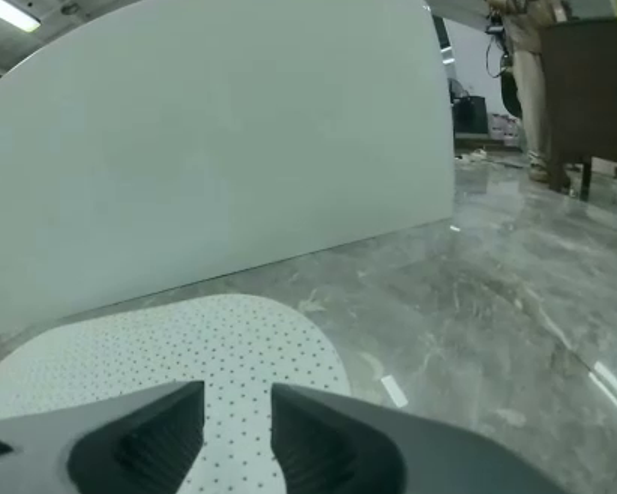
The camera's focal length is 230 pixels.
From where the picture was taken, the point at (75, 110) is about 23 cm away.
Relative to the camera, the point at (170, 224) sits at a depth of 36 cm.
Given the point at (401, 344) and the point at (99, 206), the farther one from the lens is the point at (99, 206).
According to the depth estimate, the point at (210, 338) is 26 cm from the camera.
